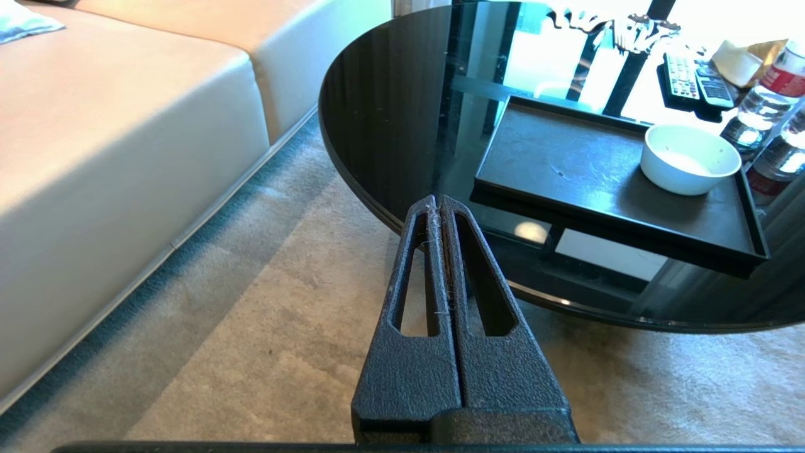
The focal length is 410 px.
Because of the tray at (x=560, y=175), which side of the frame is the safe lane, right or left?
left
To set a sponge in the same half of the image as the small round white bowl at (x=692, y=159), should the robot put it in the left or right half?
right
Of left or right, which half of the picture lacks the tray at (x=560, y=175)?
left
